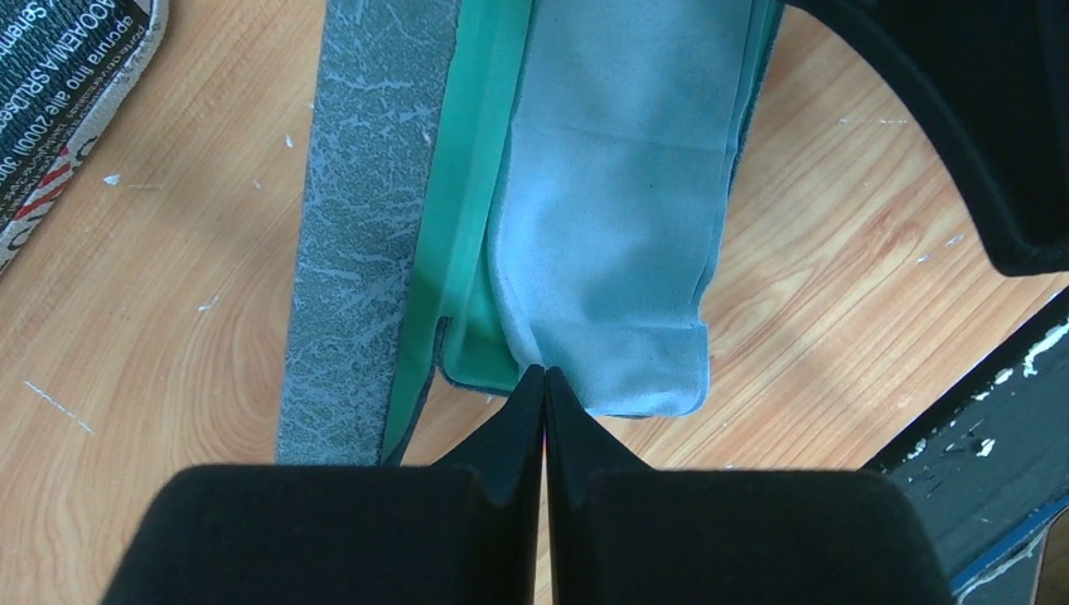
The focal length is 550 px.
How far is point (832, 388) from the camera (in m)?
0.183
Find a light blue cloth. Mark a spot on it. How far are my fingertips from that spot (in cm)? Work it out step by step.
Where the fingertips would meet: pixel (541, 375), depth ~ 14.9 cm
Light blue cloth: pixel (639, 68), depth ~ 14.0 cm
Ahead = object depth - fingertip depth = 14.0 - 14.9 = -0.9 cm
Right of the fingertips ~ 2.5 cm
Down from the fingertips ~ -8.0 cm
Straight-line distance = sqrt(ahead**2 + right**2 + down**2) = sqrt((-0.9)**2 + 2.5**2 + (-8.0)**2) = 8.4 cm
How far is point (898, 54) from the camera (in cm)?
6.4
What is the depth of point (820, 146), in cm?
16.0
